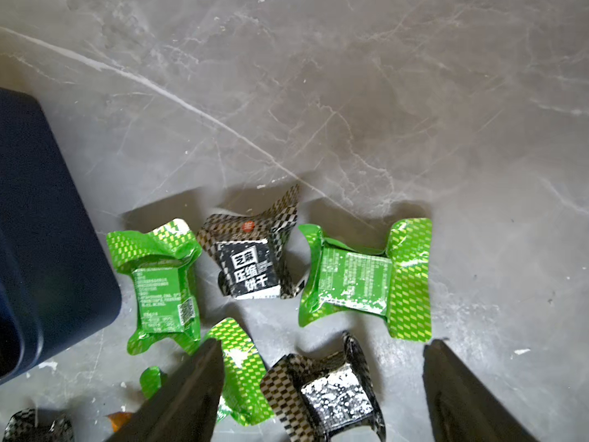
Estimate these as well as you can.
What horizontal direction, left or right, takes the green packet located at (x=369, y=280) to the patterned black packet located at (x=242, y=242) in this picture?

left

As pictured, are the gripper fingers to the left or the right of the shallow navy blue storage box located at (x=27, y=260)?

right

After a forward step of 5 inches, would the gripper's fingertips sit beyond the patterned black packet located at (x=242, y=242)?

yes

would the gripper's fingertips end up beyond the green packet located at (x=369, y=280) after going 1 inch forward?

no

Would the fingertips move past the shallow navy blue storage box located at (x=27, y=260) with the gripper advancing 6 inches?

yes

